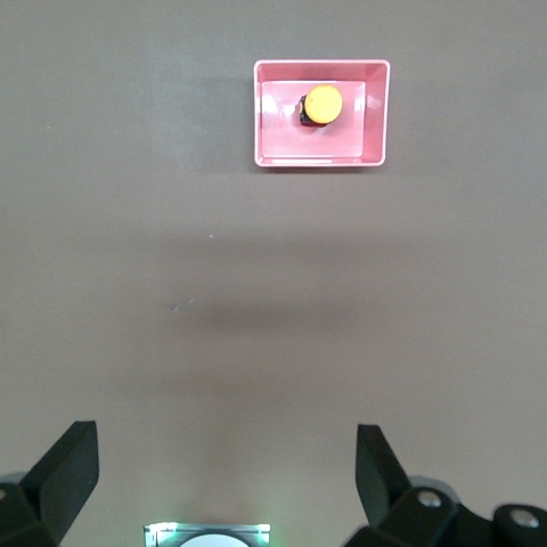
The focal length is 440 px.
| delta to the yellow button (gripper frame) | 8 centimetres right, 20 centimetres up, 32 centimetres forward |
